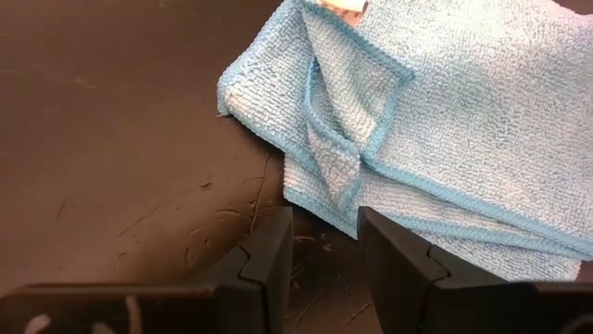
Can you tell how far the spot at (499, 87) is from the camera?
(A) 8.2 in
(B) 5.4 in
(B) 5.4 in

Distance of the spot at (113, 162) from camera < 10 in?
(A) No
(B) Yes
(B) Yes

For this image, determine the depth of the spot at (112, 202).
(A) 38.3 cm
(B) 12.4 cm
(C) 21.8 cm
(B) 12.4 cm

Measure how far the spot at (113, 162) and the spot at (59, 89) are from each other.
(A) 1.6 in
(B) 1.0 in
(A) 1.6 in

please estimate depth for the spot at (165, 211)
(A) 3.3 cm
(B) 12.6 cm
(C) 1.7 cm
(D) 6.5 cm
(B) 12.6 cm

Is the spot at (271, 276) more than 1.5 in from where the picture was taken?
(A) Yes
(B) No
(A) Yes

